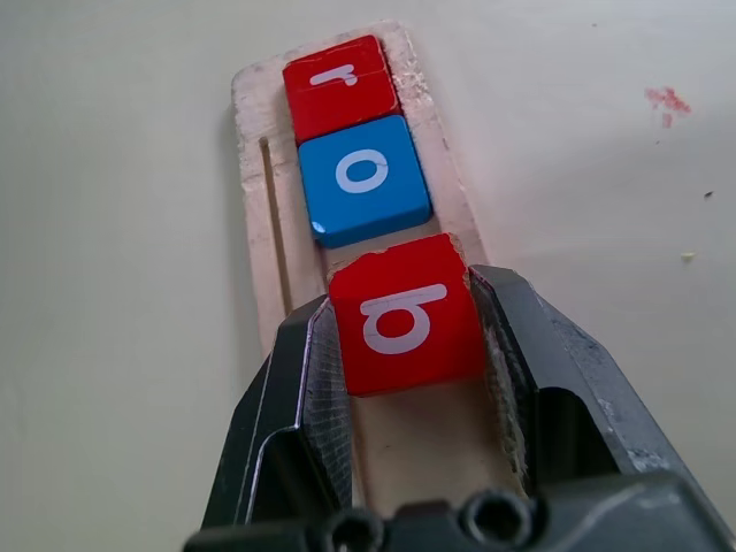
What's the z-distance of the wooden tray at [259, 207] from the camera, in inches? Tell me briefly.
The distance between the lens and the wooden tray at [259, 207] is 5.1 in.
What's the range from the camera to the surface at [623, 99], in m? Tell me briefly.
From where the picture was taken, the surface at [623, 99] is about 0.133 m away.
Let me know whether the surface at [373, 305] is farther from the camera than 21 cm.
No.
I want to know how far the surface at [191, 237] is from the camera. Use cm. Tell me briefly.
The distance from the camera to the surface at [191, 237] is 13.2 cm.
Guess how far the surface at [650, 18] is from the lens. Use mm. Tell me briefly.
In this image, the depth of the surface at [650, 18] is roughly 143 mm.
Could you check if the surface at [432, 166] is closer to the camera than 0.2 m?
Yes.
